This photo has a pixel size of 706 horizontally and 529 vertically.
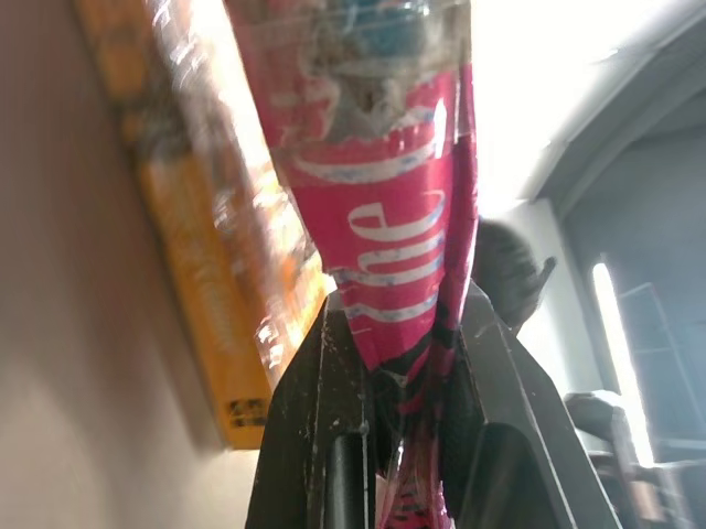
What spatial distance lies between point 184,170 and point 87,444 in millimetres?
88

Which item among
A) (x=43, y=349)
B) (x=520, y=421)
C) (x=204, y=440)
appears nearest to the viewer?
(x=520, y=421)

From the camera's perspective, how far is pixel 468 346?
0.065 meters

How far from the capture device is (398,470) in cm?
7.1

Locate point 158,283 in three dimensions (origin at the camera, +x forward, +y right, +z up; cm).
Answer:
(15.7, -7.1, -0.6)

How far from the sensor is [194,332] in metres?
0.173

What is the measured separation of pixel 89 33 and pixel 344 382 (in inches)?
5.23

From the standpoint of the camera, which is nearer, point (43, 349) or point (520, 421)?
point (520, 421)

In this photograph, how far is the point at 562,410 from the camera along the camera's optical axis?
6.1 cm

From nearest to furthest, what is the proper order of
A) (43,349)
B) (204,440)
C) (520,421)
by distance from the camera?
(520,421) → (43,349) → (204,440)

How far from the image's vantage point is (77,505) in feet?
0.338

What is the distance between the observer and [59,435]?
0.102 meters

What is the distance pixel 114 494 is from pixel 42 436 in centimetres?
2.9

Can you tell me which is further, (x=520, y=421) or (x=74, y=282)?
(x=74, y=282)

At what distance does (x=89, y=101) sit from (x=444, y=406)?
5.62 inches

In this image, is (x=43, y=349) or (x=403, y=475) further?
(x=43, y=349)

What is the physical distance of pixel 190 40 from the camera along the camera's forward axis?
13.0cm

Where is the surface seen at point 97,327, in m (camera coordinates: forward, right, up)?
(0.121, -0.072, -0.017)

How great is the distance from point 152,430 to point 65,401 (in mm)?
37

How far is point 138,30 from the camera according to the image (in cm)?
12.4

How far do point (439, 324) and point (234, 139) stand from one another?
0.364ft

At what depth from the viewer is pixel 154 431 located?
138mm

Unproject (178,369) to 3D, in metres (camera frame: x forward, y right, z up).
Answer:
(0.160, -0.065, -0.038)
